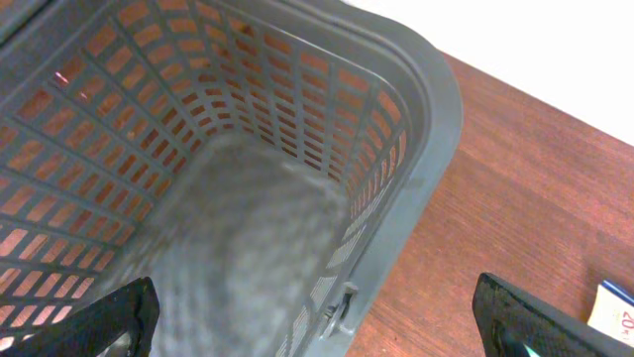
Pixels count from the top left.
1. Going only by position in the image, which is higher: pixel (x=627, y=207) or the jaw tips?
pixel (x=627, y=207)
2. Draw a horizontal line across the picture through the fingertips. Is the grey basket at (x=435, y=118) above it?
yes
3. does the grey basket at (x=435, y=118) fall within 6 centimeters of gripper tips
no
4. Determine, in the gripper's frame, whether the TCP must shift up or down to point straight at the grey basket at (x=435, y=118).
up
